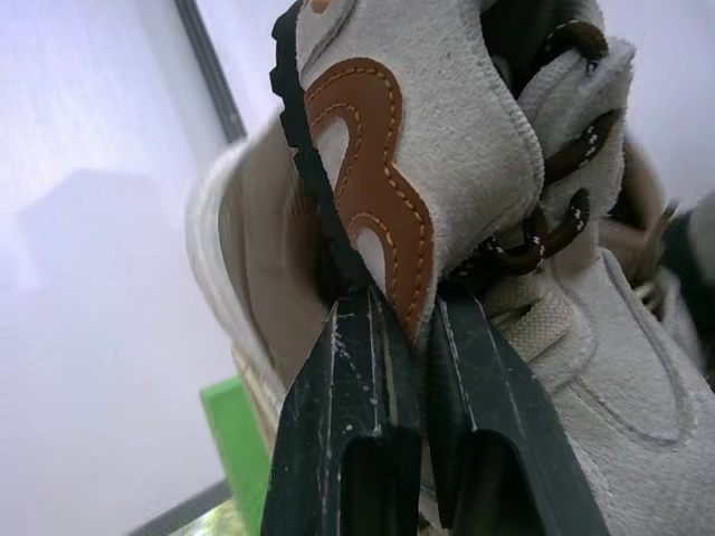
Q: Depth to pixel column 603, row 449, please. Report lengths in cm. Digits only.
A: 8.2
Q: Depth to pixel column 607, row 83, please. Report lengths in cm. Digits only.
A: 7.5
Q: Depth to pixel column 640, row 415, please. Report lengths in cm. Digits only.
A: 8.7
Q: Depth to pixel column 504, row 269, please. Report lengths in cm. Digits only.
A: 8.5
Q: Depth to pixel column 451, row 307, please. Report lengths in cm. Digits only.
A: 7.6
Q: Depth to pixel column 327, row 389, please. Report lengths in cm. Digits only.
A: 6.4
